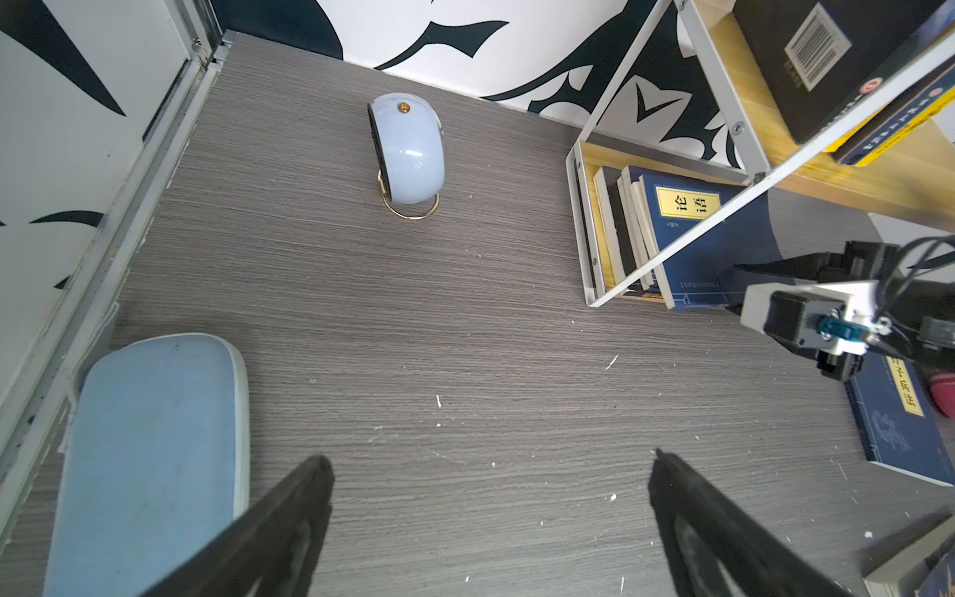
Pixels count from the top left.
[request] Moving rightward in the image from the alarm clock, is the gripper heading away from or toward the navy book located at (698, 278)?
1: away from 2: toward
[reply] 2
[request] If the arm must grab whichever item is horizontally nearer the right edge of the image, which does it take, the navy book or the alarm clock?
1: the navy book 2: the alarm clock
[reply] 1
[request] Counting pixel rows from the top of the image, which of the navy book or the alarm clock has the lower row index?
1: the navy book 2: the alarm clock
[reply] 2
